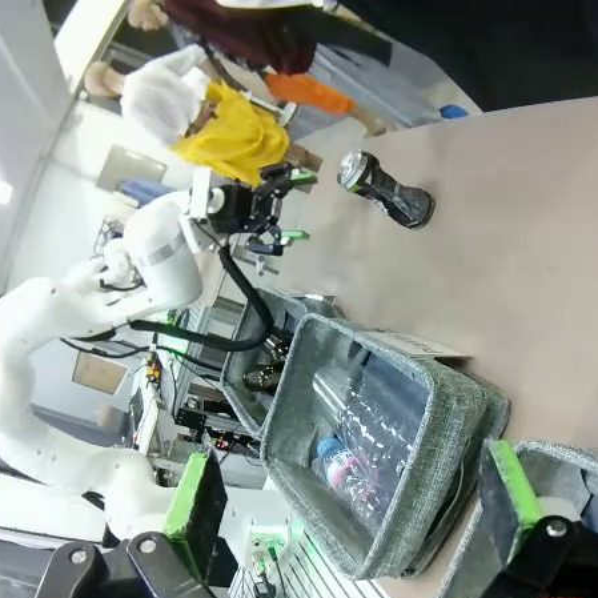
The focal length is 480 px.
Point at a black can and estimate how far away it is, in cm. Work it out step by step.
Pixel: (384, 191)
Endpoints: (343, 161), (429, 217)
Size in the image = √((429 − 343)² + (217 − 161)²) = 103 px
Real size ≈ 13.9 cm
Depth = focal length × real size ÷ size in the image = 480 × 13.9 ÷ 103 = 64.8 cm
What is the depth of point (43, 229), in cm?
441.5
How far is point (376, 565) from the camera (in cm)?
41.0
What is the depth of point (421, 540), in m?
0.422
